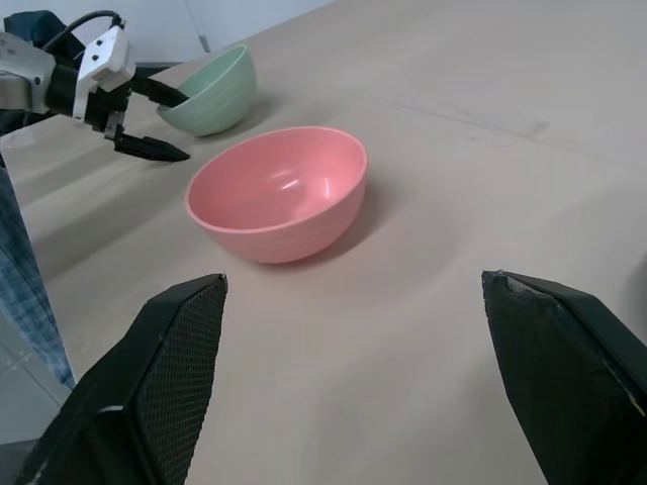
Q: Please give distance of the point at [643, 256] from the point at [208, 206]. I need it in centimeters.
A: 26.9 centimeters
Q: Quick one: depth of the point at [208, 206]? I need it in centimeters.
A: 28.2 centimeters
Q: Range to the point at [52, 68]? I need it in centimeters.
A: 35.6 centimeters
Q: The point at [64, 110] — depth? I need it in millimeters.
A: 375 millimeters
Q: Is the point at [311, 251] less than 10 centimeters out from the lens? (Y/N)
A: N
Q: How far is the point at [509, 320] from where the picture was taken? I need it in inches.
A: 3.4 inches
